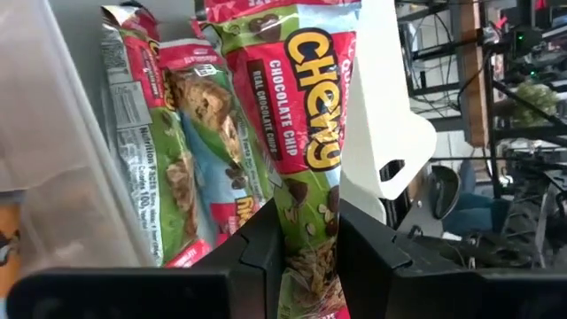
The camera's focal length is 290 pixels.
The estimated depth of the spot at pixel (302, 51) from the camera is 65 millimeters.
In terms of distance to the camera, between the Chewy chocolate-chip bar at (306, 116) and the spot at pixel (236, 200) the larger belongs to the spot at pixel (236, 200).
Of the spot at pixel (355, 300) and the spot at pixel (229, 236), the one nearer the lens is the spot at pixel (355, 300).
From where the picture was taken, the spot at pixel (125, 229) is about 133 millimeters away.
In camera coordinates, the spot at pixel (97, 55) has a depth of 128 millimeters.
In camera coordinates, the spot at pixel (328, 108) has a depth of 69 millimeters.
